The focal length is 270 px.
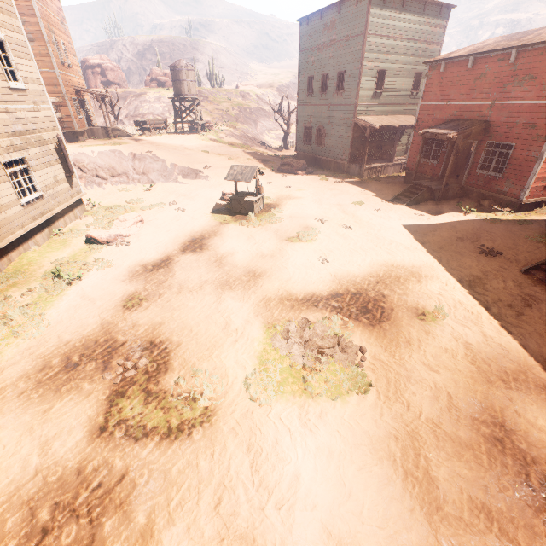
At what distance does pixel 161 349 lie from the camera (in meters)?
6.57

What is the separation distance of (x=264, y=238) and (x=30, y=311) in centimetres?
811

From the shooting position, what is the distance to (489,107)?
13734 mm

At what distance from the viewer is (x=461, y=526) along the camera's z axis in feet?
12.3

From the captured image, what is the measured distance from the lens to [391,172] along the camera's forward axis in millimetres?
22359

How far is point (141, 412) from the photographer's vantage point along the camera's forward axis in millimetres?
5223

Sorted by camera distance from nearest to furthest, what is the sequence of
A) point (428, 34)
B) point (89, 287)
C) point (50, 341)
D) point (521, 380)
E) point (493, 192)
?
1. point (521, 380)
2. point (50, 341)
3. point (89, 287)
4. point (493, 192)
5. point (428, 34)

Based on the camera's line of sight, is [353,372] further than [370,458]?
Yes

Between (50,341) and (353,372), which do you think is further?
(50,341)

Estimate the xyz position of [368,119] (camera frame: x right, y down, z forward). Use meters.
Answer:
(7.09, -11.48, 20.36)

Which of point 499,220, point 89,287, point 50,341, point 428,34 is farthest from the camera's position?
point 428,34

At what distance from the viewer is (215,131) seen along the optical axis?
3247 cm

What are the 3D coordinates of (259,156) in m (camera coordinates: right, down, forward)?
(-1.35, -11.90, 27.89)

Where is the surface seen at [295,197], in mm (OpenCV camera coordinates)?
(1419, -4740, 17141)

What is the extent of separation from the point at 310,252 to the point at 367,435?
6892mm

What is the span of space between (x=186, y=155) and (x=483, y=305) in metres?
22.9

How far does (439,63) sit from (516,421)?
19011 mm

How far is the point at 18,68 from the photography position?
10.9 meters

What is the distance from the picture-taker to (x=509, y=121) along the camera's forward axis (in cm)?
1299

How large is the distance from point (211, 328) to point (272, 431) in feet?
10.1

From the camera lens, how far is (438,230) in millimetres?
12344

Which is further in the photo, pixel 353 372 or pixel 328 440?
pixel 353 372

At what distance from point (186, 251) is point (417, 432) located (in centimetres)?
940
